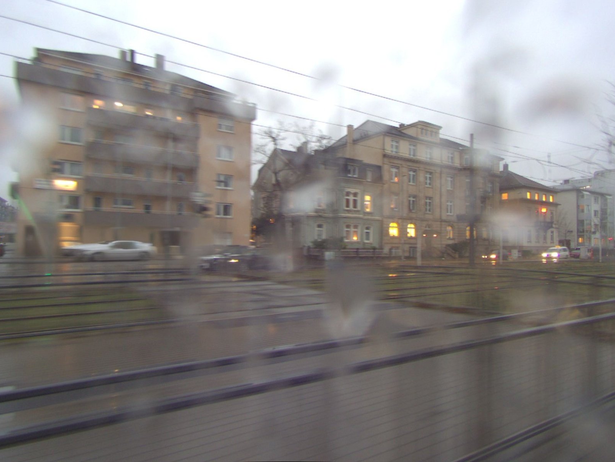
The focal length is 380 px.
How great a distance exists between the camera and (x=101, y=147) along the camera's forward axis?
31.1 meters

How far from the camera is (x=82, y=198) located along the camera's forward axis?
31637 millimetres

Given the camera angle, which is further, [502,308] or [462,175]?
[462,175]

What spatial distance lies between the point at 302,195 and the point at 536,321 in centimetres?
3814

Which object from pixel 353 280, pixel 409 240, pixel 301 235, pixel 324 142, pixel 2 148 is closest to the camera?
pixel 324 142

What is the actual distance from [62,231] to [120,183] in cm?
807

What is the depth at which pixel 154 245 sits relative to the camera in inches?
1382

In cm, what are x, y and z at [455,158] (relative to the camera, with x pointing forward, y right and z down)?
(6088, 2326, -1091)

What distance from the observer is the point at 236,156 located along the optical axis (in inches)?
1505

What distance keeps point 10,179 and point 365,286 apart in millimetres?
38873

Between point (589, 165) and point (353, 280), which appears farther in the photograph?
point (353, 280)

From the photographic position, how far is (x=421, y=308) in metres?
8.65

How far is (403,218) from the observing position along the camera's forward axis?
5396 cm

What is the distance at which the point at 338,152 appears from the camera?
7767 millimetres

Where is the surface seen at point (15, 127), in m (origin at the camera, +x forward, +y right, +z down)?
(35.36, -28.19, -9.61)

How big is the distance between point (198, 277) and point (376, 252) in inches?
1361

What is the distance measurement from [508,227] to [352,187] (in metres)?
41.8

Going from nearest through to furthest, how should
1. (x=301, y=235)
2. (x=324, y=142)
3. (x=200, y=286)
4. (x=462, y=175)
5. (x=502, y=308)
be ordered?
1. (x=324, y=142)
2. (x=502, y=308)
3. (x=200, y=286)
4. (x=301, y=235)
5. (x=462, y=175)

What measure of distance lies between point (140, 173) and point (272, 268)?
21.0m

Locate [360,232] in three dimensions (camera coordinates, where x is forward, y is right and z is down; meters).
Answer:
(47.79, 6.63, 0.16)

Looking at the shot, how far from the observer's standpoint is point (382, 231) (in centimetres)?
5162

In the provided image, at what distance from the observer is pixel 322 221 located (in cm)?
4623

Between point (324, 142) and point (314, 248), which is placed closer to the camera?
point (324, 142)
